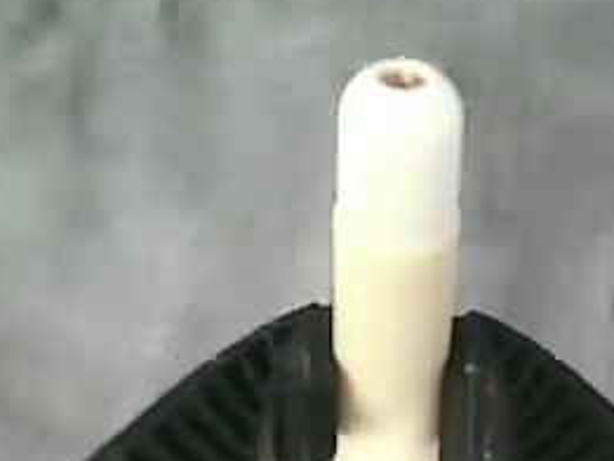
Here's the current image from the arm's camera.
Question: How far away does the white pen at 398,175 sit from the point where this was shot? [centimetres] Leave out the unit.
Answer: 10.6

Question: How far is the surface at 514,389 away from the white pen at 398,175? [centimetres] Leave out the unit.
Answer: 2.9

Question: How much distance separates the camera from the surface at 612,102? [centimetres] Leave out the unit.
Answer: 13.0

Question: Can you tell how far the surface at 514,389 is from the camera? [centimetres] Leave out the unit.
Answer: 11.7

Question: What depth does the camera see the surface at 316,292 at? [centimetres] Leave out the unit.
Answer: 15.8

